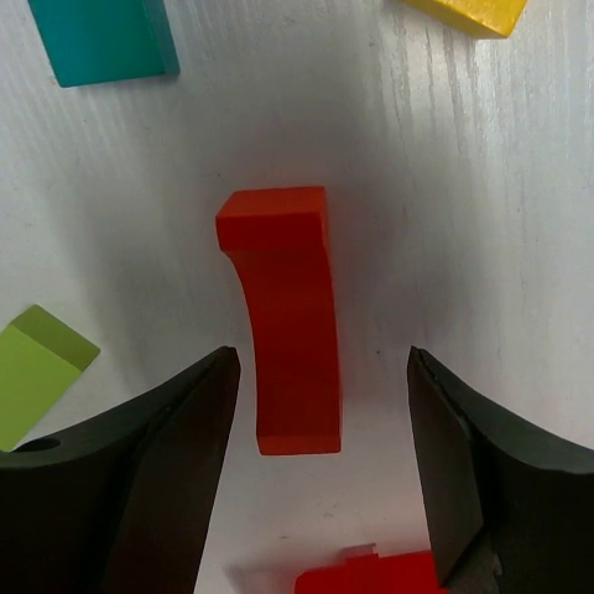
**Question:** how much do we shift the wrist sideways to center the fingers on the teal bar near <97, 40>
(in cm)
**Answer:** 4.8 cm to the left

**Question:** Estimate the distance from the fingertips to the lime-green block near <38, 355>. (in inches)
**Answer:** 3.4 in

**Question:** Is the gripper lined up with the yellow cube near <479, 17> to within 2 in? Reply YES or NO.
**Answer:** NO

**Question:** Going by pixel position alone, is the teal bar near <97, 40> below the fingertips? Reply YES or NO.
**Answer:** NO

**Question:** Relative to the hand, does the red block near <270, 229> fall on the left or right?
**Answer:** left

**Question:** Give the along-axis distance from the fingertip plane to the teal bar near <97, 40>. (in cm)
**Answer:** 3.0 cm

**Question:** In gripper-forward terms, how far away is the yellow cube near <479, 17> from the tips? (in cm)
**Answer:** 2.1 cm

